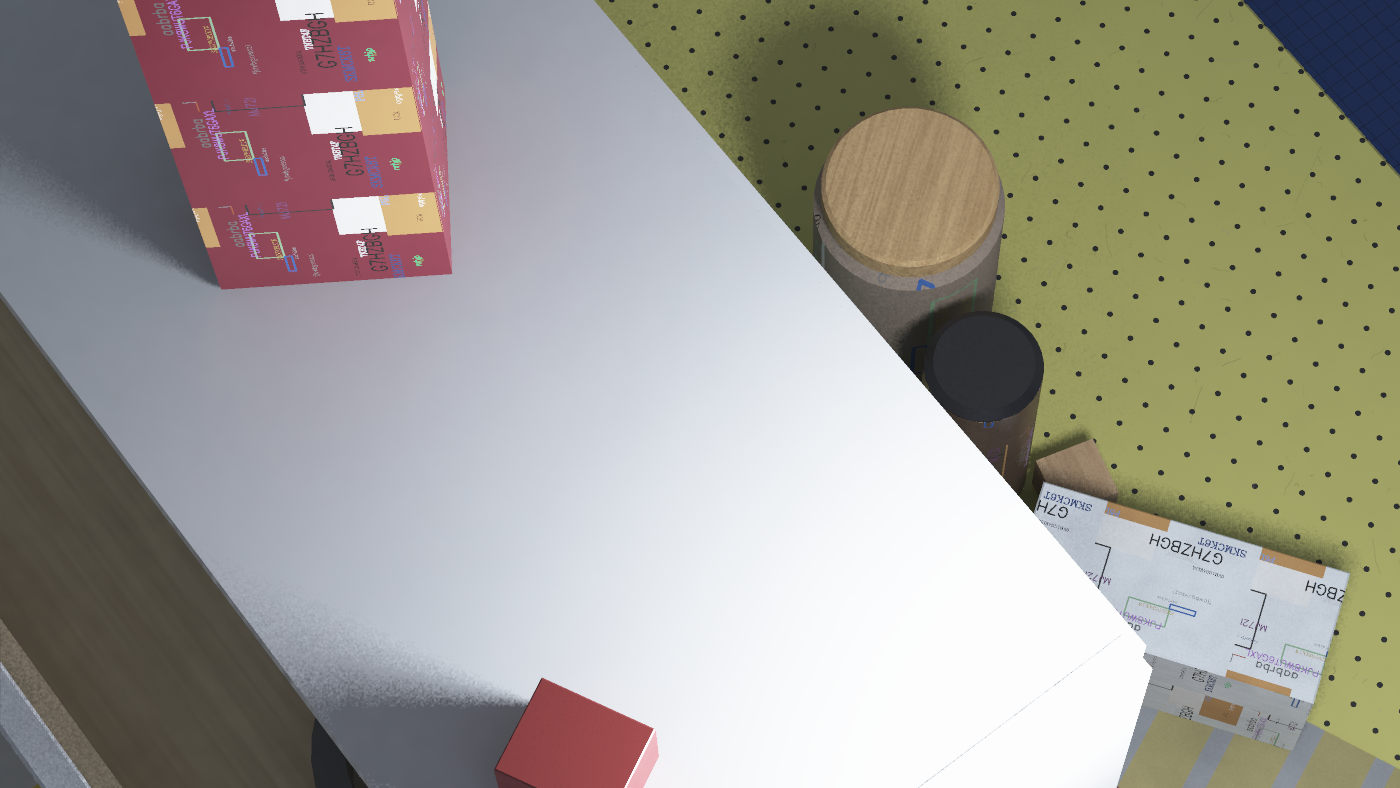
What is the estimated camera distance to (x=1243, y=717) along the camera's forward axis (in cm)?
160.9

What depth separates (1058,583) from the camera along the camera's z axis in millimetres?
1088

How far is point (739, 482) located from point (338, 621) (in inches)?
5.14

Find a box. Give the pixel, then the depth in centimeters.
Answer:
(1207, 613), 158.0 centimeters

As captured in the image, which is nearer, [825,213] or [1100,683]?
[1100,683]

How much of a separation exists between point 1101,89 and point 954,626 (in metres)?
0.727

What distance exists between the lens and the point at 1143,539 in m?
1.594

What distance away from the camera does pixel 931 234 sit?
5.147ft

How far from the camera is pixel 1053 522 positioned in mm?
1598

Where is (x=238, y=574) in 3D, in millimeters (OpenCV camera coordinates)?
(-142, 56, 1095)

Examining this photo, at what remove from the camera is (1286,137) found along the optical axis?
5.750 ft

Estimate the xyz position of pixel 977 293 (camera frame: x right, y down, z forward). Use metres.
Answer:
(0.126, -0.046, 1.617)

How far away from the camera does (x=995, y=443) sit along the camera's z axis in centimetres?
158.4

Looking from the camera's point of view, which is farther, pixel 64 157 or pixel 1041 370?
pixel 1041 370

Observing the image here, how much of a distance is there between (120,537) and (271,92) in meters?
0.253

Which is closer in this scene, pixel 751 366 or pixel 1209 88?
pixel 751 366

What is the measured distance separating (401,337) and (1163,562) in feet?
1.842

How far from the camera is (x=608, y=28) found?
3.822ft
